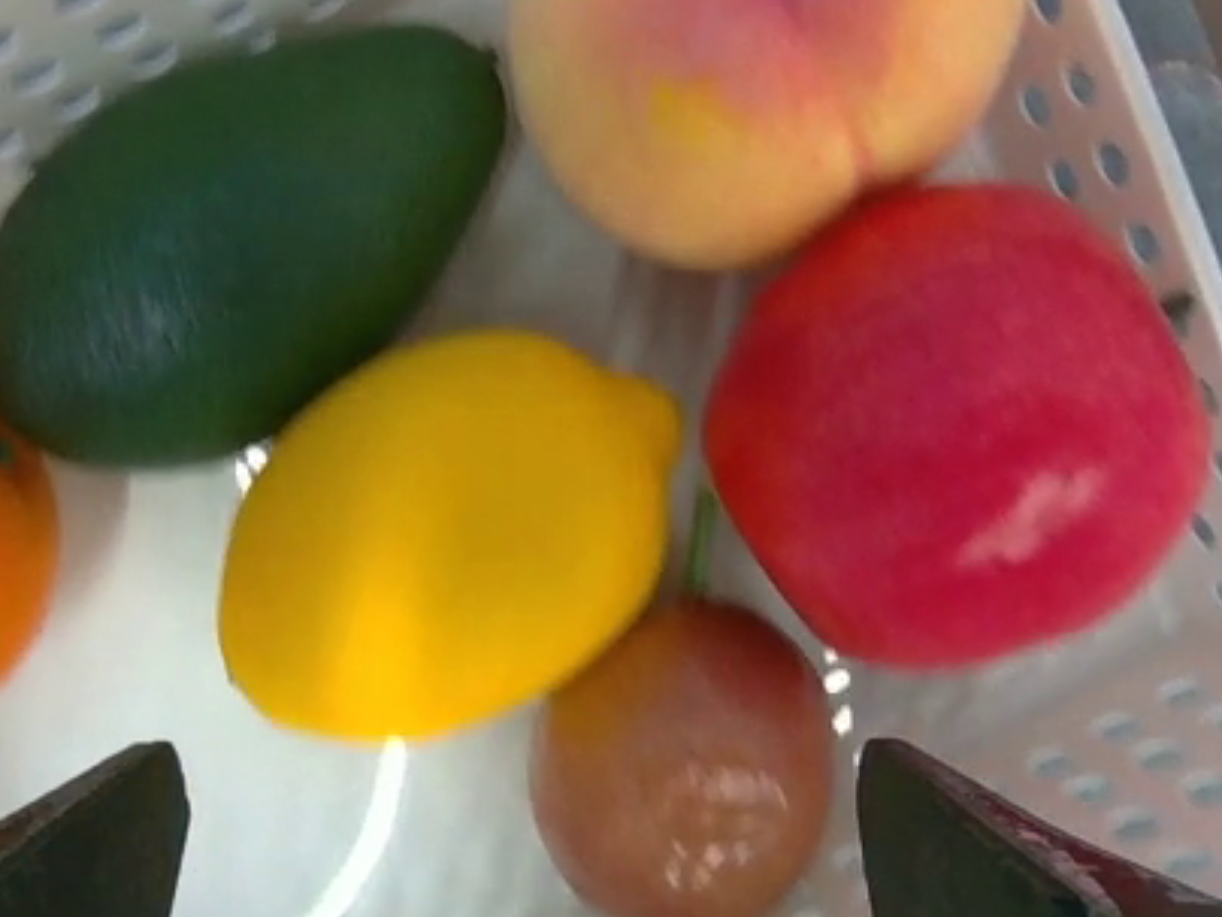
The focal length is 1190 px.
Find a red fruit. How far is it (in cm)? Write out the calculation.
Position in the image: (954, 425)
Opposite edges: (829, 227), (1079, 627)
Size in the image = sqrt((1079 - 829)^2 + (627 - 227)^2) = 472 px
Actual size ≈ 7.4 cm
Depth = focal length * actual size / size in the image = 1190 * 7.4 / 472 = 18.7 cm
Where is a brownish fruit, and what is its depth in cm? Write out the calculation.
Position in the image: (685, 758)
Opposite edges: (570, 880), (814, 672)
Size in the image = sqrt((814 - 570)^2 + (880 - 672)^2) = 321 px
Actual size ≈ 5.9 cm
Depth = focal length * actual size / size in the image = 1190 * 5.9 / 321 = 21.9 cm
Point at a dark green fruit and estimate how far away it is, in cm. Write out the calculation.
Position in the image: (234, 237)
Opposite edges: (3, 417), (472, 49)
Size in the image = sqrt((472 - 3)^2 + (417 - 49)^2) = 596 px
Actual size ≈ 9.8 cm
Depth = focal length * actual size / size in the image = 1190 * 9.8 / 596 = 19.6 cm
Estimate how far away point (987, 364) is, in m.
0.170
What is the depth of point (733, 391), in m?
0.196
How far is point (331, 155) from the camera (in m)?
0.181
